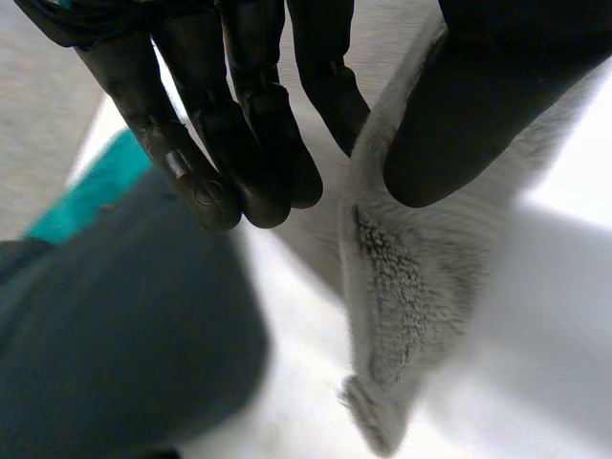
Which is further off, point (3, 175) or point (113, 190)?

Point (3, 175).

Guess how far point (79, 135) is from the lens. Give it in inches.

23.9 in.

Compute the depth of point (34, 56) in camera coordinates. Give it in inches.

21.2 in.

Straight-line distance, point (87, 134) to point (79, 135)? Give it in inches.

0.5 in.

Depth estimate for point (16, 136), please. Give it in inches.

21.6 in.

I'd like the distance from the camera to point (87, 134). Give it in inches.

24.2 in.

